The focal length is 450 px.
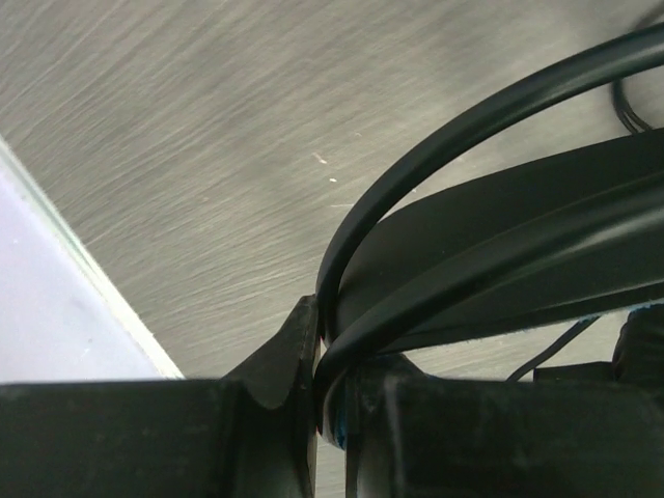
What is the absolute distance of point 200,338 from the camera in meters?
0.422

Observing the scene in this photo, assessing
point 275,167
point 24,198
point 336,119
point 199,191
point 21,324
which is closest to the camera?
point 336,119

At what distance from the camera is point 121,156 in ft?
1.162

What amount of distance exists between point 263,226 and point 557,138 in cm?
21.2

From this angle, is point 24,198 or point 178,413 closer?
point 178,413

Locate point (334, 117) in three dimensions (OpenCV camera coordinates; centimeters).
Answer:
(0.2, -8.7, 29.6)

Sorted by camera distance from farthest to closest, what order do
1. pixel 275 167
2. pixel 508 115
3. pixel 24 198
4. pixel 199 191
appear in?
pixel 24 198
pixel 199 191
pixel 275 167
pixel 508 115

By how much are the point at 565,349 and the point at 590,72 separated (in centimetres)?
30.3

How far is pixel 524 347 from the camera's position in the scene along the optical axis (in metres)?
0.335

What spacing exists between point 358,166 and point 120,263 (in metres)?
0.242

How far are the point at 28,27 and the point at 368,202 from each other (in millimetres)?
352

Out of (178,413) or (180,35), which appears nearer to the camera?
(178,413)

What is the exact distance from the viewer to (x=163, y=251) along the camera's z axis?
386 millimetres

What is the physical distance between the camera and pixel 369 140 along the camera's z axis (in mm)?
297

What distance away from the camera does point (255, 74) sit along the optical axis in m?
0.297

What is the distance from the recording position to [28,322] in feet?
1.404

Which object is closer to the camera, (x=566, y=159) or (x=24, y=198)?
(x=566, y=159)

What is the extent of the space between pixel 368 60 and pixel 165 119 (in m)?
0.156

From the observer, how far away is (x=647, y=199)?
6.7cm

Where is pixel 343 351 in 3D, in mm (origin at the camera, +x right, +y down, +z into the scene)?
(2, 20, 90)

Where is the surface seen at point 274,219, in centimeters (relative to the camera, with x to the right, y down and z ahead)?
(-4.4, -2.3, 34.3)

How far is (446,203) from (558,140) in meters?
0.205

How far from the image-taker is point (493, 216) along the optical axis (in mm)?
92
